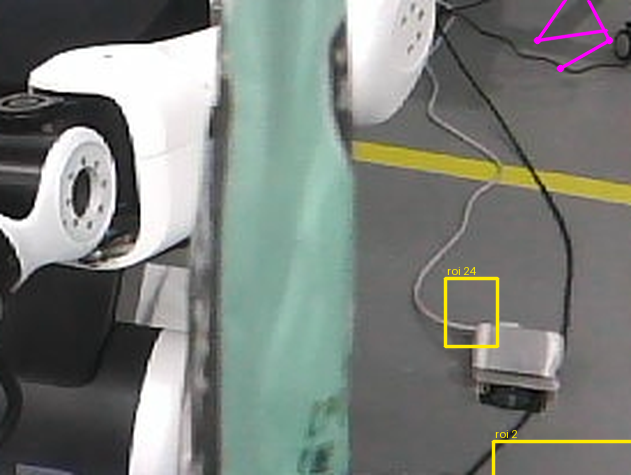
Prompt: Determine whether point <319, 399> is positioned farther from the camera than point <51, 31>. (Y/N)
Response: N

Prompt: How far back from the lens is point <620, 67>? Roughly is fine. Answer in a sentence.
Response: The distance from the camera to point <620, 67> is 92 in.

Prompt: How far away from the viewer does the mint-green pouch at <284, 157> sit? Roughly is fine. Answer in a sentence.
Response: In camera coordinates, the mint-green pouch at <284, 157> has a depth of 3 in.

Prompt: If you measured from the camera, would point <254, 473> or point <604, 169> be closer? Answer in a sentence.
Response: Point <254, 473> and point <604, 169> differ in depth, and the closer of them is point <254, 473>.

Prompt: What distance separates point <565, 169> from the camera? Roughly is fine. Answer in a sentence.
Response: The distance from the camera to point <565, 169> is 80 in.

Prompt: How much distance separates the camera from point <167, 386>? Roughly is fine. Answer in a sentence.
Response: The depth of point <167, 386> is 38 in.

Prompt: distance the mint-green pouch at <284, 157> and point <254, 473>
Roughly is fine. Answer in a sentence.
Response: The actual distance between the mint-green pouch at <284, 157> and point <254, 473> is close to 1 in.

